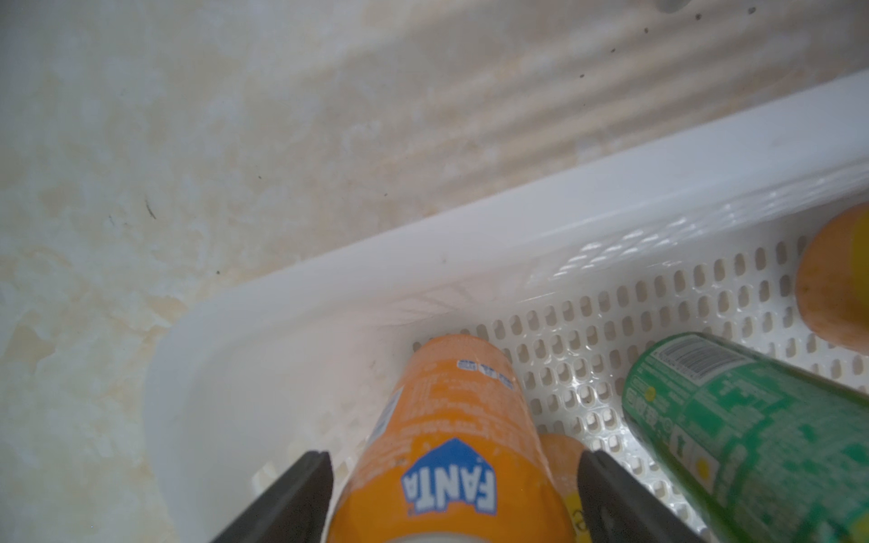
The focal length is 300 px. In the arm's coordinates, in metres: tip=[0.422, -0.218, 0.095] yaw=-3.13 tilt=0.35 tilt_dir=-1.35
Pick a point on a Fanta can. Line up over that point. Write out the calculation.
Fanta can: at (451, 413)
Going straight down, the gripper lands at: (454, 360)
Offset right in the picture ≈ 0.002 m
Offset up in the picture ≈ 0.018 m (measured in the arm's xy plane; from this camera angle, the point appears below the landing spot)
Picture right, in the arm's axes = (cos(yaw), sin(yaw)) = (cos(-3.13), sin(-3.13)) = (-1.000, -0.012)
Picture up, in the arm's axes = (-sin(yaw), cos(yaw)) = (0.012, -1.000)
Move = offset right × picture right + offset up × picture up = 0.002 × (-1.000, -0.012) + 0.018 × (0.012, -1.000) = (-0.002, -0.018) m
New position = tip + move = (0.422, -0.218) + (-0.002, -0.018) = (0.420, -0.236) m
Distance to move = √((-0.002)² + (-0.018)²) = 0.018 m
Lined up already (within 0.02 m)? 0.018 < 0.02, so yes
